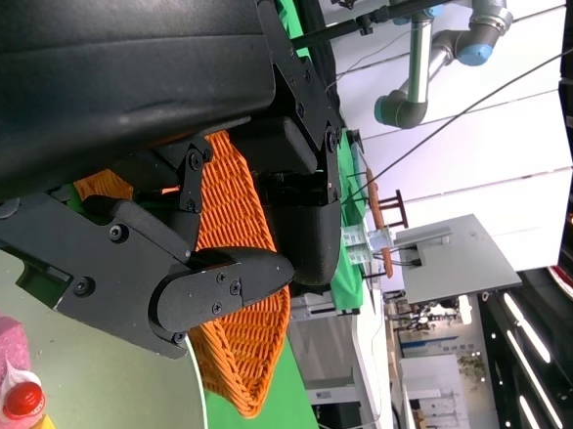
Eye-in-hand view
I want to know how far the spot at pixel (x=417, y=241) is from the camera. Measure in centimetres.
146.6
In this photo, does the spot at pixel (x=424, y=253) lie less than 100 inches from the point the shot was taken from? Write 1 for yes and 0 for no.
1
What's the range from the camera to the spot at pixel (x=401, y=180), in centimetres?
198.6
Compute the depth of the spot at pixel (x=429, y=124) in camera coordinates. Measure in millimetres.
1840
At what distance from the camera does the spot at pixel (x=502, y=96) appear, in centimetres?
173.4
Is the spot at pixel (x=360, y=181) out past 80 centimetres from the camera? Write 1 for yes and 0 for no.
1
